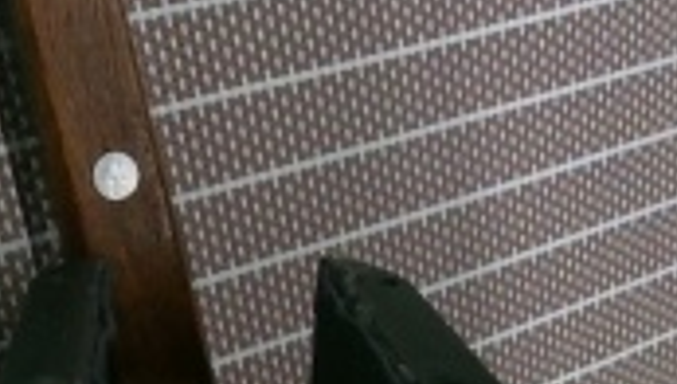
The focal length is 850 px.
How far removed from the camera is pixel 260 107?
0.125 m

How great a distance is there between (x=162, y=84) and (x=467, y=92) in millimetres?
52

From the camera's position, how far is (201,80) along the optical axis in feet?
0.392

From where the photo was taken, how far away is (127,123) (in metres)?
0.094

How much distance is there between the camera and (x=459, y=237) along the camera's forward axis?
14.7 centimetres

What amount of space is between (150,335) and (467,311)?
0.237 ft

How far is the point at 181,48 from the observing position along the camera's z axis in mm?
118

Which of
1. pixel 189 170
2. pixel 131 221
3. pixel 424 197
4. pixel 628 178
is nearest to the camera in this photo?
pixel 131 221

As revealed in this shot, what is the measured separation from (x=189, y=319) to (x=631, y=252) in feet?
0.334

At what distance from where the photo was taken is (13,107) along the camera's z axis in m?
0.106

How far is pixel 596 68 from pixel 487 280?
4.0 centimetres

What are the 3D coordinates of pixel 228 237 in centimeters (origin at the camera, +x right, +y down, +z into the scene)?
(-1.6, 0.7, 12.4)

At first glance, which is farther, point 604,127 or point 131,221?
point 604,127

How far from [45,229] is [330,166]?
0.045 m

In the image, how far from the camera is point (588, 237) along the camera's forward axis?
0.534 ft

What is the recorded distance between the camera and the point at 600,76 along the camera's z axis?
0.524ft

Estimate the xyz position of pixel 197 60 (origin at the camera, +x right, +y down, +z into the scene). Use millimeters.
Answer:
(-20, -18, 119)

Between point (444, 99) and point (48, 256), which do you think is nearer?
point (48, 256)

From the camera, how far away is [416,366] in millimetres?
79

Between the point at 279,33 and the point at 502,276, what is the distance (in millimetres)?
58

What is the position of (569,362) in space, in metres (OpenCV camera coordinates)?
(0.040, 0.031, 0.164)

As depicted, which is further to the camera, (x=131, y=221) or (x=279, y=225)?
(x=279, y=225)

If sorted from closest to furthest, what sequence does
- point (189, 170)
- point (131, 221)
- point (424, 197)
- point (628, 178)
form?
point (131, 221)
point (189, 170)
point (424, 197)
point (628, 178)
